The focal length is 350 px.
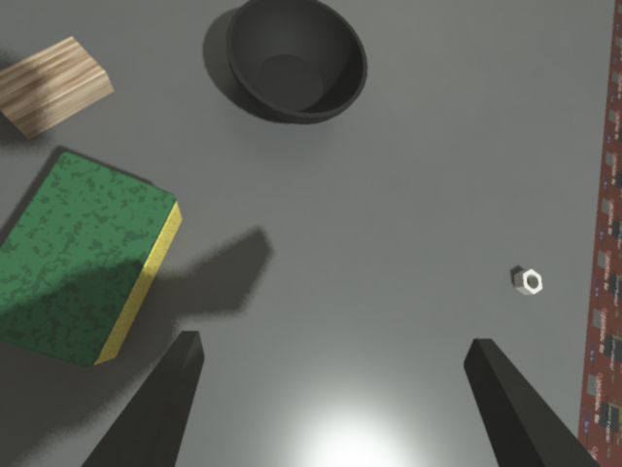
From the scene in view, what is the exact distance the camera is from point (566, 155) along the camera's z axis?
1.015 ft

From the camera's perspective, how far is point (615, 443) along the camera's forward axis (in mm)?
1324

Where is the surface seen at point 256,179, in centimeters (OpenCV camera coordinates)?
(-3.6, -3.5, 22.9)

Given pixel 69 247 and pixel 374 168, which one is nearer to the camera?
pixel 69 247

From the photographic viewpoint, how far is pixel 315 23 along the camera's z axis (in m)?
0.24

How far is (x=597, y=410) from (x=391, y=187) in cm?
166.3

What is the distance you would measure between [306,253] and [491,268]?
0.466 ft

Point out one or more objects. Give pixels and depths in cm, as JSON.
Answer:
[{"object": "block", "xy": [51, 87], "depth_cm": 19.1}, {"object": "bowl", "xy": [295, 59], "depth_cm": 25.5}, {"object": "nut", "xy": [532, 279], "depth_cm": 26.2}, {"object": "sponge", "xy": [83, 261], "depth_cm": 15.6}]

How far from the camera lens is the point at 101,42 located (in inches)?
8.84

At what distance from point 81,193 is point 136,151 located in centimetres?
6.0

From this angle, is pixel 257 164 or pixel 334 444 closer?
pixel 334 444

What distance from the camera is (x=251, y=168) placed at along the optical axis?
0.23m

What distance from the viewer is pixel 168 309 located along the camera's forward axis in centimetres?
19.7

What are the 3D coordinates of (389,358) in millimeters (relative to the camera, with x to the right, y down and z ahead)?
(50, 80, 223)

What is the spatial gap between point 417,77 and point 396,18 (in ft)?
0.19

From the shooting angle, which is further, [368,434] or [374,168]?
[374,168]

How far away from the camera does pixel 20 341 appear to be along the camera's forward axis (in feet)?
0.47

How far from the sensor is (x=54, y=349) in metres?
0.14
